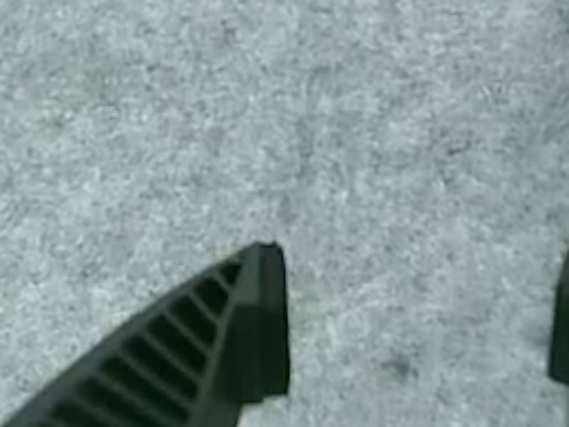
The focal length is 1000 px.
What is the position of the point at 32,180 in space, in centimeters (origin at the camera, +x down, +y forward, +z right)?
(-1.0, 30.5, -7.5)

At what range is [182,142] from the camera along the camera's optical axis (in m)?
0.295

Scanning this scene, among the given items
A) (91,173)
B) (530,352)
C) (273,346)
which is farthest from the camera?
(91,173)

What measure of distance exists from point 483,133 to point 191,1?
3.81 inches

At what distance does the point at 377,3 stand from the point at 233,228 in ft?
0.254

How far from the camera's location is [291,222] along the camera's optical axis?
285mm

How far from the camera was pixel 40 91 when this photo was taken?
308 mm

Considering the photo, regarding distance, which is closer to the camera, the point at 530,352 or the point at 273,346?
the point at 273,346

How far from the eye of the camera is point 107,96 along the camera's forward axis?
11.90 inches

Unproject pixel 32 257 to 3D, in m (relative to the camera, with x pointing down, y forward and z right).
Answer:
(0.013, 0.303, -0.074)

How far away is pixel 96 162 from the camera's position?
11.85 inches

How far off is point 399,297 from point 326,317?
0.021m

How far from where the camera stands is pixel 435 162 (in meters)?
0.277

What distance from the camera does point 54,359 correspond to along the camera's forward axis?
0.298 m

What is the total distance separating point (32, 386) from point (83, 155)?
0.220ft

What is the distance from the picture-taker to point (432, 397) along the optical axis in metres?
0.270

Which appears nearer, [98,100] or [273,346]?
[273,346]

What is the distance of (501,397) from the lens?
0.266 m

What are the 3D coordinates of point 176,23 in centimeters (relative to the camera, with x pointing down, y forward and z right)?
(-5.7, 29.9, -3.3)

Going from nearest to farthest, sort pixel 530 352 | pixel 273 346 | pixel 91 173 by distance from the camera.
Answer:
pixel 273 346 → pixel 530 352 → pixel 91 173

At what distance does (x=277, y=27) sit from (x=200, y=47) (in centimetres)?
2.4

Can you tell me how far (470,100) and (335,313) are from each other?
70 millimetres
